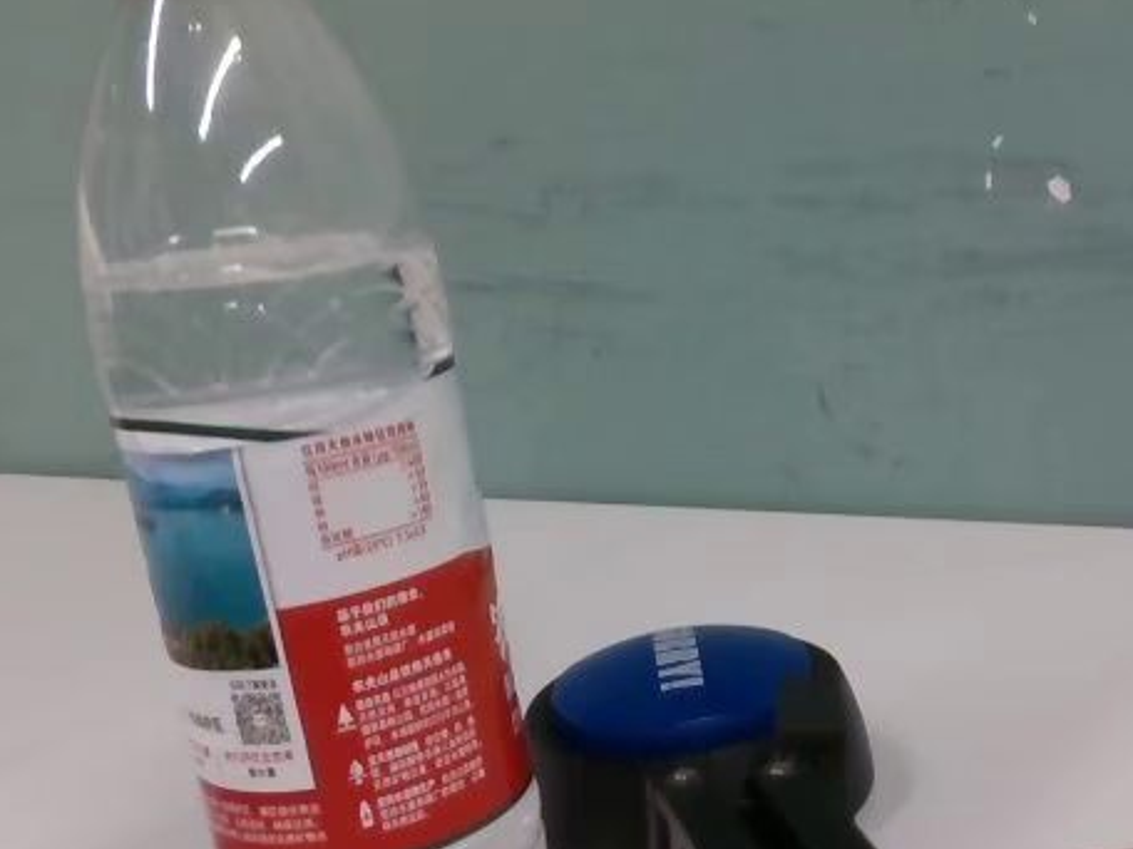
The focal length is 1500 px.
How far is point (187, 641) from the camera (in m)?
0.277
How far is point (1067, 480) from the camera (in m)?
0.555
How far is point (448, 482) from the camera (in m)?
0.287
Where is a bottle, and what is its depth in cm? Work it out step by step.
Position in the image: (262, 286)
Opposite edges: (128, 469), (457, 403)
Size in the image = √((457 − 128)² + (469 − 403)²) = 336 px
Actual size ≈ 5.9 cm
Distance from the camera = focal length × actual size ÷ size in the image = 1500 × 5.9 ÷ 336 = 26.3 cm
